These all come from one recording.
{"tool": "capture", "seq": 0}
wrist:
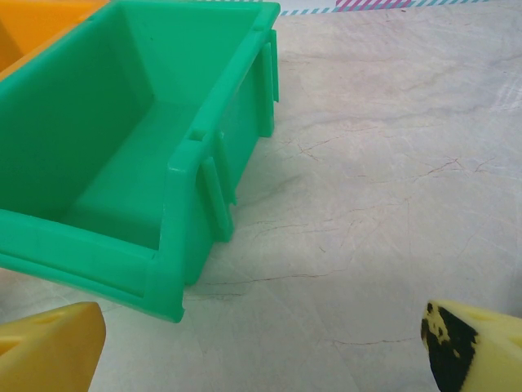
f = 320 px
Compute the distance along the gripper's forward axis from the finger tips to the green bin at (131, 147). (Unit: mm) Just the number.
162
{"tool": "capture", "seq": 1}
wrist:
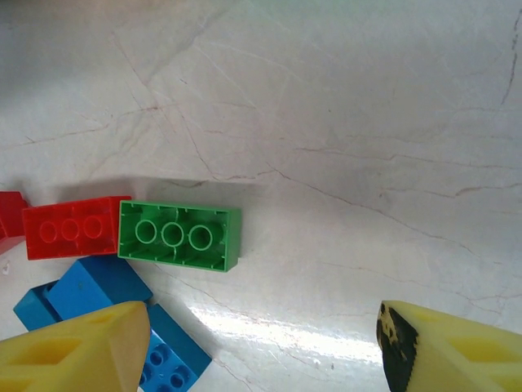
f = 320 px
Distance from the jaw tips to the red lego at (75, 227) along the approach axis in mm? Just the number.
93
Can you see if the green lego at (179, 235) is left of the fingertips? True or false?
true
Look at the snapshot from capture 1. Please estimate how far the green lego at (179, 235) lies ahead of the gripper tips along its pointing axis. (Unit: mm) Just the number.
78
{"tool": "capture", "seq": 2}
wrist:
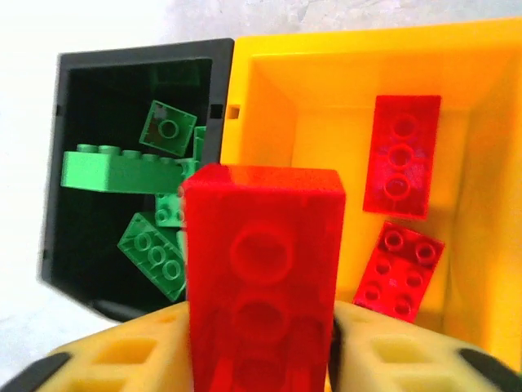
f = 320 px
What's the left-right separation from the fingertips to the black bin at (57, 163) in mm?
left 124
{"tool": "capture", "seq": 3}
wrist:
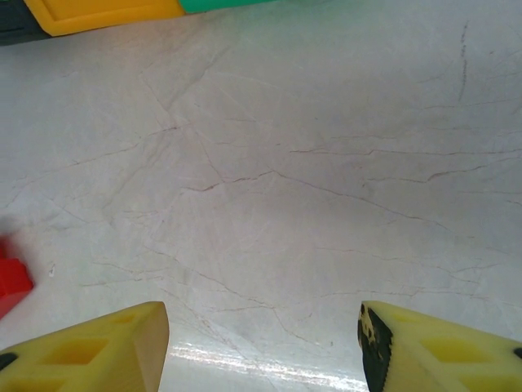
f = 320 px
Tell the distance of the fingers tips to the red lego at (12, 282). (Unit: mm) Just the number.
256
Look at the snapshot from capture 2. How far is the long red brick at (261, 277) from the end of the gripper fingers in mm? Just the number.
31
